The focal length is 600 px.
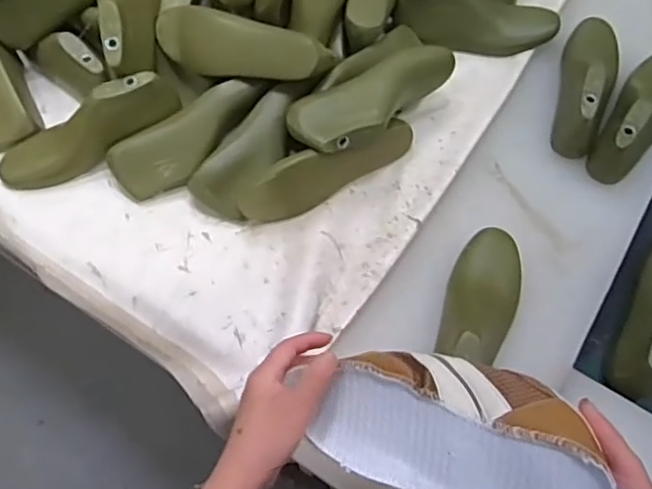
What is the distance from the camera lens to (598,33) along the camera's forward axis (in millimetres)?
862

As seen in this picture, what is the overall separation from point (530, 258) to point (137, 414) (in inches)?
43.50

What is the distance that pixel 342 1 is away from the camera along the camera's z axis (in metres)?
0.805

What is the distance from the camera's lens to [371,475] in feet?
1.451

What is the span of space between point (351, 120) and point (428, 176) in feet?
0.466

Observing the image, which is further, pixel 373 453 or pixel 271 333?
pixel 271 333

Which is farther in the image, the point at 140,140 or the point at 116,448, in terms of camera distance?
the point at 116,448

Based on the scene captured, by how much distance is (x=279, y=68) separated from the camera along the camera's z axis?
0.731 meters

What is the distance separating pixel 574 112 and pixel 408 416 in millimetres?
501

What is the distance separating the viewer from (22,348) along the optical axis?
4.903 ft

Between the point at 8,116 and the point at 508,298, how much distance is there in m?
0.672

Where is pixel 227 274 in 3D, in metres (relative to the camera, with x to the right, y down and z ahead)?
(-0.119, 0.035, 0.729)

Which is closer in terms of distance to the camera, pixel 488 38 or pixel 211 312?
pixel 211 312

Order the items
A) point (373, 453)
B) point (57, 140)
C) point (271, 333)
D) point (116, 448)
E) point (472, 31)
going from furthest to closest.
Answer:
point (116, 448) → point (472, 31) → point (57, 140) → point (271, 333) → point (373, 453)

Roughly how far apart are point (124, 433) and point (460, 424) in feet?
4.024

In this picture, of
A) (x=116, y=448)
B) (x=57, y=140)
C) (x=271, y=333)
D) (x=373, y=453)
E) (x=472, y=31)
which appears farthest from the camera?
(x=116, y=448)

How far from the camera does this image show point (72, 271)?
739 millimetres

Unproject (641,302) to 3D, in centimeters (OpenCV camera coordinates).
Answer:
(38.9, 7.1, 73.4)

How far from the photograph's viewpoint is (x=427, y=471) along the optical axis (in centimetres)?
43.2

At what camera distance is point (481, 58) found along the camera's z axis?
885 mm

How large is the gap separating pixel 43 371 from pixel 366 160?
110.9 cm

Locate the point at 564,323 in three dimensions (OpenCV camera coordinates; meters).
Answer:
(0.281, 0.093, 0.705)

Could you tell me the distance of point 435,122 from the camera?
2.728ft
